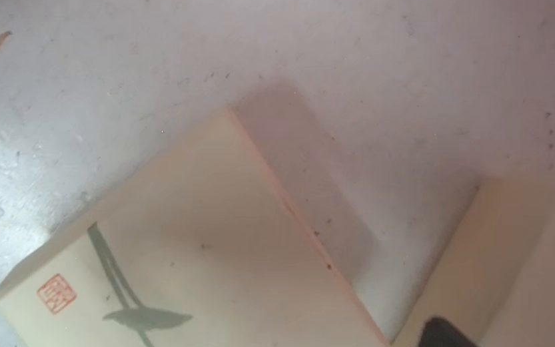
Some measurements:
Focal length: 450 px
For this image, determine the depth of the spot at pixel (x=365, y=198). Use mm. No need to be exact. 182
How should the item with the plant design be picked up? Hold it gently by opposite sides so it isn't crushed and the printed face isn't scuffed.
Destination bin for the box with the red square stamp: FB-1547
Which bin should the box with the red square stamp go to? It should go to bin FB-1547.
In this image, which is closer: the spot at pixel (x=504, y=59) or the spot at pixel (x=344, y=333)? spot at pixel (x=344, y=333)
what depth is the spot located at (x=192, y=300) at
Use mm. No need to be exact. 139
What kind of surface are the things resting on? A pale, speckled, slightly shiny surface
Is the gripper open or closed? It can't be told from this photo, because the gripper's jaws aren't clearly in view.
